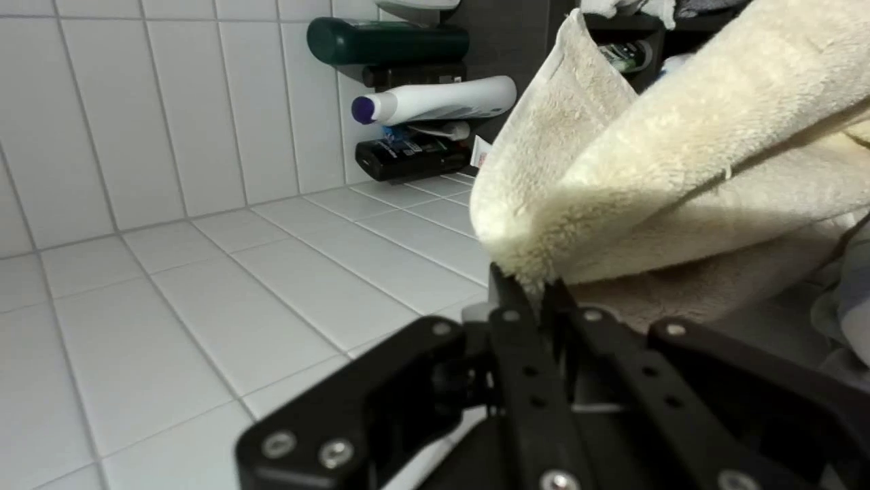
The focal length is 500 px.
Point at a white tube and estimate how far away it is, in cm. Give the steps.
Position in the image: (472, 99)
Edges: (432, 84), (435, 119)
Span in the image = √((435 - 432)² + (119 - 84)²) = 35 px
Real span ≈ 4.3 cm
Distance = focal length · real span / span in the image = 500 · 4.3 / 35 = 61.4 cm
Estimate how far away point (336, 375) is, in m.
0.10
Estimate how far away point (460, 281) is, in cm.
44.3
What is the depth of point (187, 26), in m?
0.55
